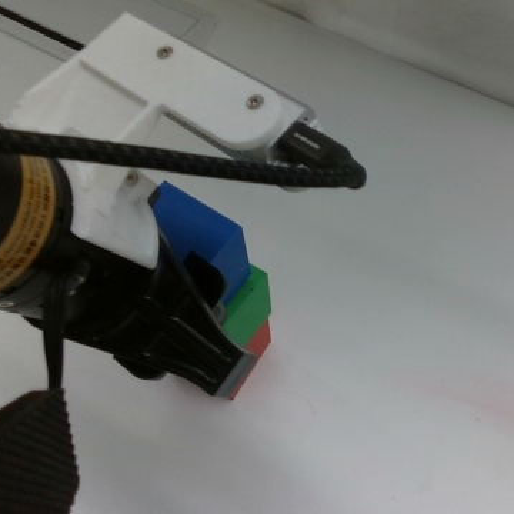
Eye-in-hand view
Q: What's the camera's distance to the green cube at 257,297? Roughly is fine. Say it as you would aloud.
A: Thirty-nine centimetres
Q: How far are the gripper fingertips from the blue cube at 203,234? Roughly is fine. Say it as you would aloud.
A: Twenty-two centimetres
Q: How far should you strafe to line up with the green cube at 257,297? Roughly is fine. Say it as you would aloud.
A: Four centimetres to the left
